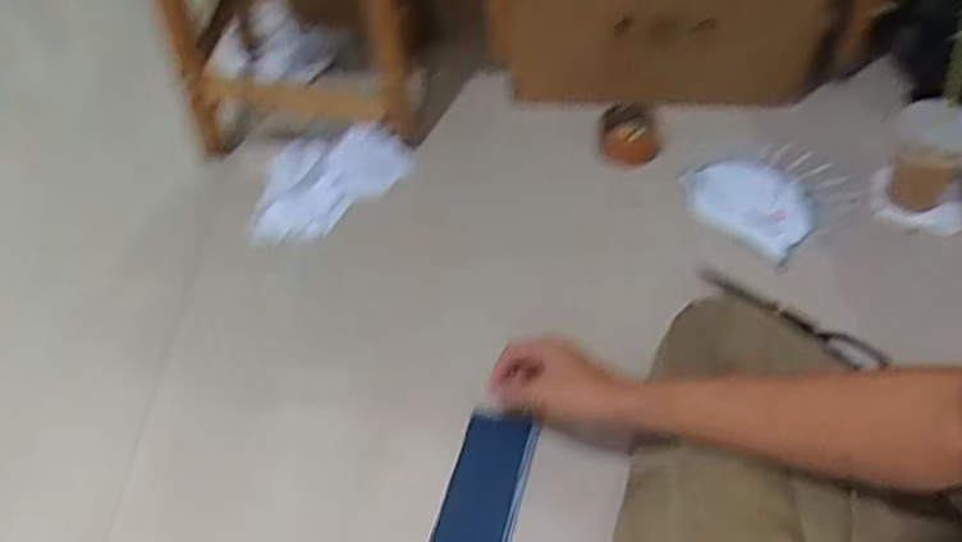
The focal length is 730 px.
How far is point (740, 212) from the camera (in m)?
0.911
